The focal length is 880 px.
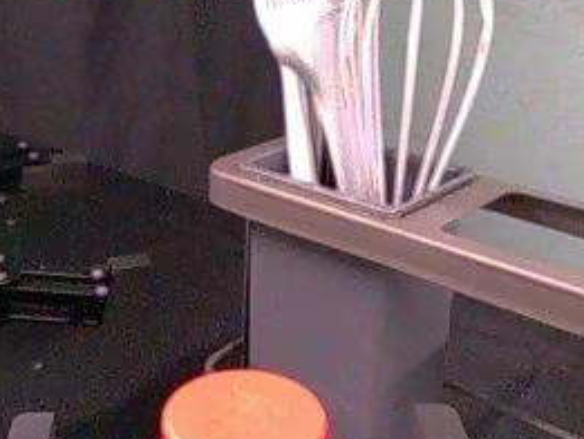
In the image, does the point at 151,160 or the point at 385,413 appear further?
the point at 151,160

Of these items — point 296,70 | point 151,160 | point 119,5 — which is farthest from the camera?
point 151,160

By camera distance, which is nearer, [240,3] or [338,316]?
[338,316]

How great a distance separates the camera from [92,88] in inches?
34.79

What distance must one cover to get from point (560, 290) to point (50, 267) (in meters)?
0.21

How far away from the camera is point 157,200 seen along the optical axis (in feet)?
2.31

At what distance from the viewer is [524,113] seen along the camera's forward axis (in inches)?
33.22

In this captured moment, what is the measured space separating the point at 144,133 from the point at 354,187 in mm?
677

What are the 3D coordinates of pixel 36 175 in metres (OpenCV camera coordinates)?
(-0.123, -0.021, 0.416)

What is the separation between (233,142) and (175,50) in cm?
11.9

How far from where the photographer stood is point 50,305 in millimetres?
361

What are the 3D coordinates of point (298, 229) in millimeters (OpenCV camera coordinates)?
(1, 3, 284)

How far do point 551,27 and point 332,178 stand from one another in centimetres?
56.2

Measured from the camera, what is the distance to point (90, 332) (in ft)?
1.69

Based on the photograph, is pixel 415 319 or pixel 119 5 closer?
pixel 415 319

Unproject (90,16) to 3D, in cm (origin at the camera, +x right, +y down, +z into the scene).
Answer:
(-20.1, -20.2, 85.2)

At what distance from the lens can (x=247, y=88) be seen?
3.073ft

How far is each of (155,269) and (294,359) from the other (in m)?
0.29

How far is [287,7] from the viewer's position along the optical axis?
0.892ft

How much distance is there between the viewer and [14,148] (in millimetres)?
411

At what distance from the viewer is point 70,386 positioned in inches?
18.21

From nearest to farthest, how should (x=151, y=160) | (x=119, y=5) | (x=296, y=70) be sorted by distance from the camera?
(x=296, y=70) < (x=119, y=5) < (x=151, y=160)

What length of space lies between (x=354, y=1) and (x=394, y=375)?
0.395ft
